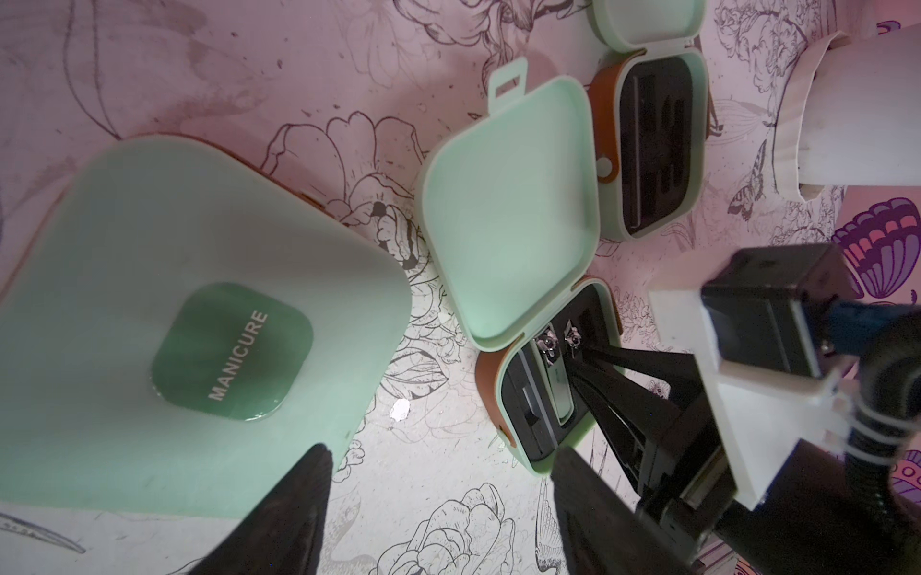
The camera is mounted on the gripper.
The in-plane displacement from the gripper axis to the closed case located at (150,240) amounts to 8 cm to the left and 6 cm up.
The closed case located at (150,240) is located 10 cm from the end effector's fingertips.
